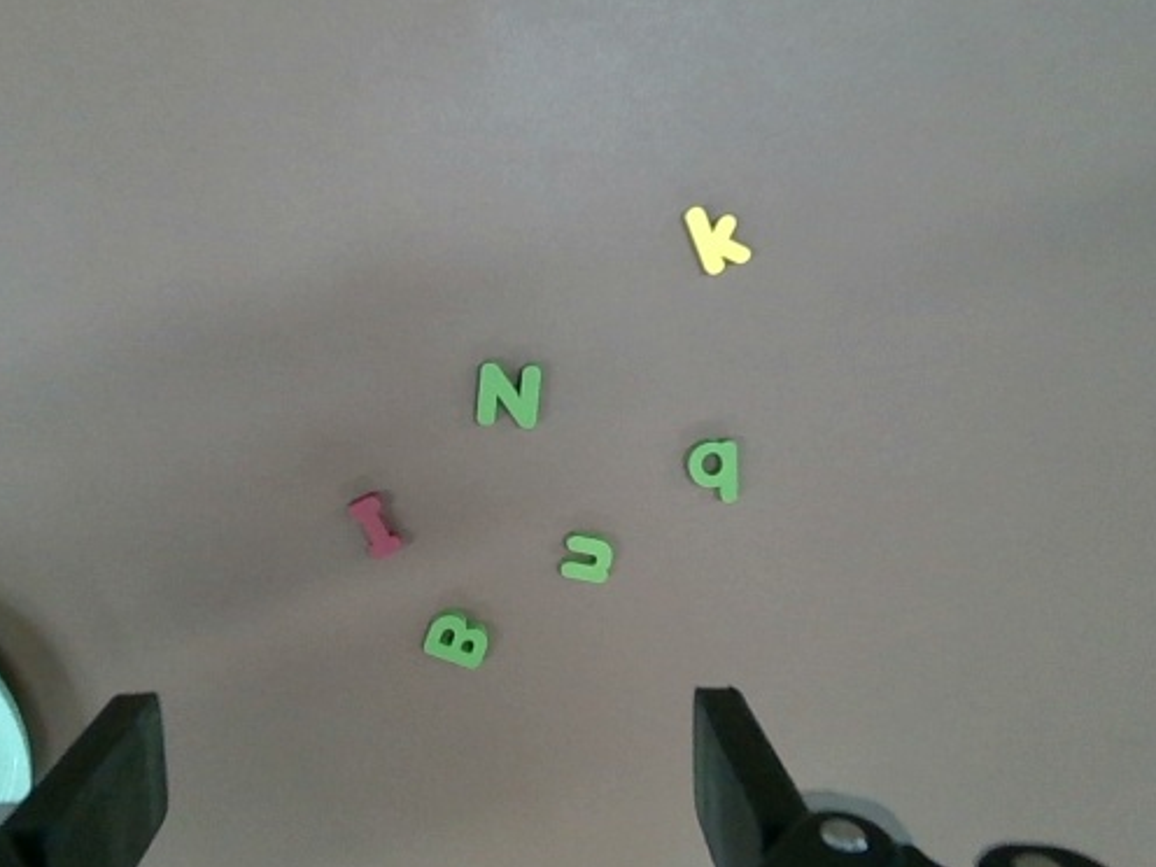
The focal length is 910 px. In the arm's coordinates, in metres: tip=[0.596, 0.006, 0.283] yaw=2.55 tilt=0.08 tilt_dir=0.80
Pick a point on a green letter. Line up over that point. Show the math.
Green letter: pixel (523, 397)
Going straight down, the gripper lands at: (470, 381)
Offset right in the picture ≈ 0.025 m
Offset up in the picture ≈ -0.007 m
Picture right, in the arm's axes = (cos(yaw), sin(yaw)) = (cos(2.55), sin(2.55)) = (-0.830, 0.558)
Picture up, in the arm's axes = (-sin(yaw), cos(yaw)) = (-0.558, -0.830)
Move = offset right × picture right + offset up × picture up = 0.025 × (-0.830, 0.558) + (-0.007) × (-0.558, -0.830) = (-0.017, 0.020) m
Target = tip + move = (0.596, 0.006) + (-0.017, 0.020) = (0.579, 0.026) m
Length of the move = √((-0.017)² + 0.020²) = 0.026 m
Lined up before moving (within 0.02 m)? 0.026 ≥ 0.02, so no
